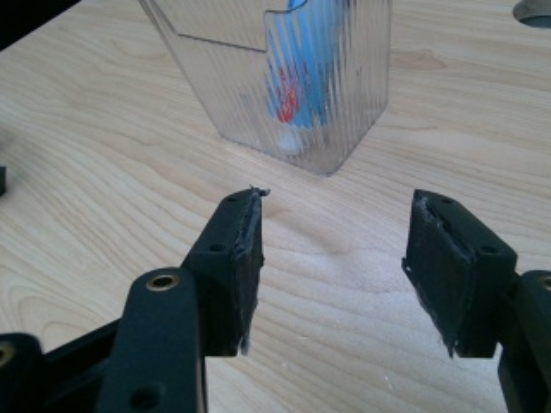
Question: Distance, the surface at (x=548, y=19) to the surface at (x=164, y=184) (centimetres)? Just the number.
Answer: 32.0

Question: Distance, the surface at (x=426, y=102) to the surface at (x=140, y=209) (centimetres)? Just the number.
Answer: 20.3

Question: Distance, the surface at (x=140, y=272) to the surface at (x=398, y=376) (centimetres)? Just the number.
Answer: 15.1

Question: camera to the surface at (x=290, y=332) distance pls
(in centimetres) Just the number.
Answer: 17.8

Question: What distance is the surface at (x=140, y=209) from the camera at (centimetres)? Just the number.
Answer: 25.5

